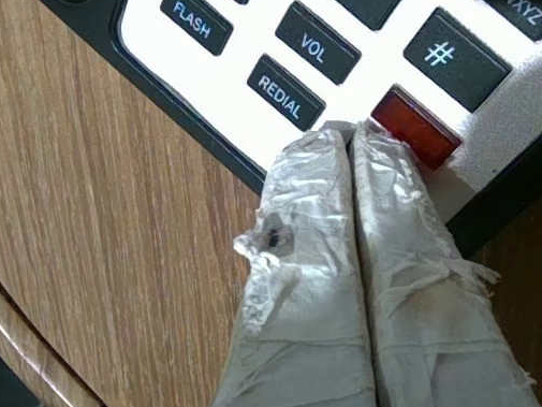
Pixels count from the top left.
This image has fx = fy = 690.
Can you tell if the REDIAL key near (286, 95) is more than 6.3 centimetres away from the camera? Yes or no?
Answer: Yes
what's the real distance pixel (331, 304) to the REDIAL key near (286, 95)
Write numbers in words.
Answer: Five centimetres
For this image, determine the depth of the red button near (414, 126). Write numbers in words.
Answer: Eleven centimetres
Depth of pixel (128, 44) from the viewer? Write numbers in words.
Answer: Fourteen centimetres
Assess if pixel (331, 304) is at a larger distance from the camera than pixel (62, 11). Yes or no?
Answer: No
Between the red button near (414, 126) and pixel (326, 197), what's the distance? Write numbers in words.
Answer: Two centimetres
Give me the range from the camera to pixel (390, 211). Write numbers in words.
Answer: Eleven centimetres
